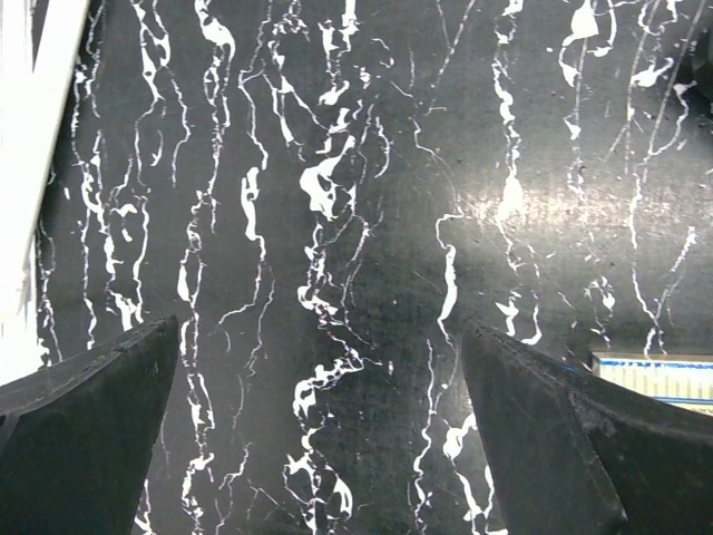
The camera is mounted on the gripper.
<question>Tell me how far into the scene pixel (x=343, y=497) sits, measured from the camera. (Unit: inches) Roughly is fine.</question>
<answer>Approx. 13 in</answer>
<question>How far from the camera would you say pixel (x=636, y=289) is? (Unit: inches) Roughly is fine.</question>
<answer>Approx. 12 in</answer>
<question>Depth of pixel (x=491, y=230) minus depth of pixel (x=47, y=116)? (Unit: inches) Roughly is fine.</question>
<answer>Approx. -2 in</answer>
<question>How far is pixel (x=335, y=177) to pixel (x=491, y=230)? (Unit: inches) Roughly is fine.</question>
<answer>Approx. 4 in</answer>
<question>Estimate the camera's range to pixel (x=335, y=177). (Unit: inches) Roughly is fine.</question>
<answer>Approx. 13 in</answer>
